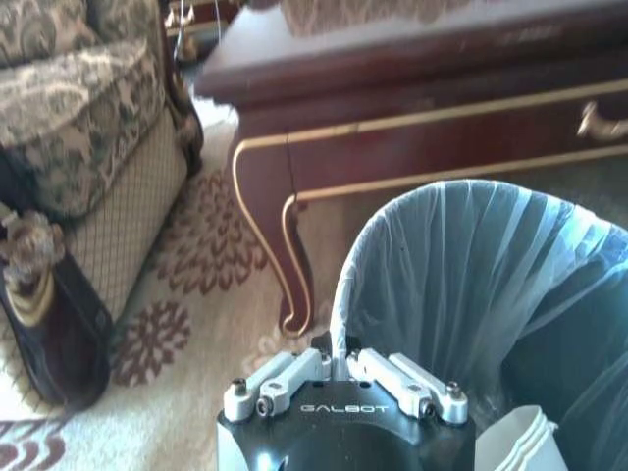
I'm wondering how far the spot at (537,354) is from the spot at (253,296). In centimeters, please. Answer in a sentence. The Euclidean distance from the spot at (253,296) to the spot at (537,354) measures 76.8cm.
I'm wondering how far the spot at (29,279) is from the spot at (423,276). In centimeters, please. Answer in a sentence. The Euclidean distance from the spot at (423,276) to the spot at (29,279) measures 70.8cm.
I'm wondering how far the spot at (254,131) is from the spot at (484,350). In centimeters, please. Answer in a sentence. The Euclidean distance from the spot at (484,350) to the spot at (254,131) measures 44.2cm.
